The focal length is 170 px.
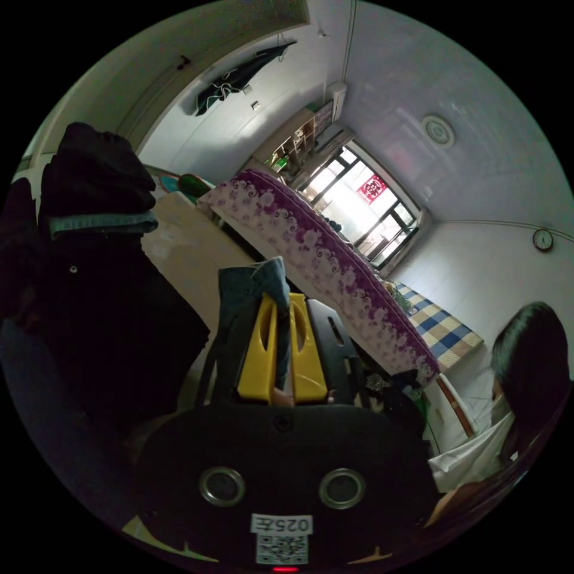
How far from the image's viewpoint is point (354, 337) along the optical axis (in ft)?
5.390

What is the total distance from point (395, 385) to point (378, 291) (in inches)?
47.07

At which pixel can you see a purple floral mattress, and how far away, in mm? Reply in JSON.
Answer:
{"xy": [323, 250], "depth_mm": 1436}

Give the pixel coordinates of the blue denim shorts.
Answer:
(249,283)

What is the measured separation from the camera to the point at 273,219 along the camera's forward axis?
139.3 cm

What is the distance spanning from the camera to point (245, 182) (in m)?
1.322

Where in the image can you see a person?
[527, 359]

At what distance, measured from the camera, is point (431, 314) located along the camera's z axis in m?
2.532

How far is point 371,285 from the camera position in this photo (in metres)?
1.496

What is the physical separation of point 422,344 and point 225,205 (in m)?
2.693

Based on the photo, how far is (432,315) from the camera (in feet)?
8.240

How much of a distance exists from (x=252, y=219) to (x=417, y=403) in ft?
8.581

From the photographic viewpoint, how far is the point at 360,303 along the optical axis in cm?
154.5

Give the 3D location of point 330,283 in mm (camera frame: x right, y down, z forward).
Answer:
(378, -98, 1507)

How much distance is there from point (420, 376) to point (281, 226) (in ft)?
8.228

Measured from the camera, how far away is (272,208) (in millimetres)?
1371

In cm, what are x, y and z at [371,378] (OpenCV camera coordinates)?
(96.1, 99.9, 170.8)
